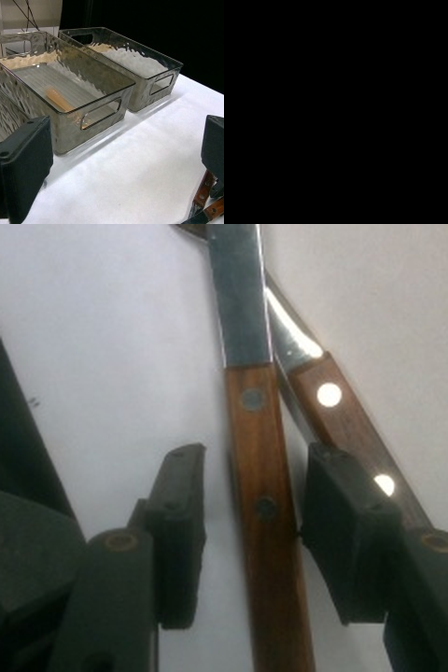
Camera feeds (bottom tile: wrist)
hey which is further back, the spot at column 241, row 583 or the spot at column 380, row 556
the spot at column 241, row 583
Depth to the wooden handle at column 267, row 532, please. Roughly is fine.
about 4 in
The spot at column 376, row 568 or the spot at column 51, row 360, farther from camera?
the spot at column 51, row 360
